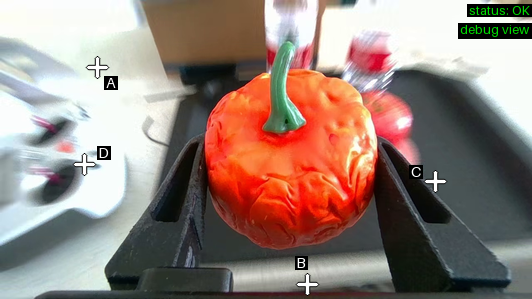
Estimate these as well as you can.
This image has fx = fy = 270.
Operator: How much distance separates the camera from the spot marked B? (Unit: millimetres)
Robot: 254
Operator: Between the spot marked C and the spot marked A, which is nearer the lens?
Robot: spot marked C
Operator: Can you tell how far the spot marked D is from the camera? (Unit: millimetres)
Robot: 305
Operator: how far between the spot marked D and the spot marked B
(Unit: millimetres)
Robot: 276
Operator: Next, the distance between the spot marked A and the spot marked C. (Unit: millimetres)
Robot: 638
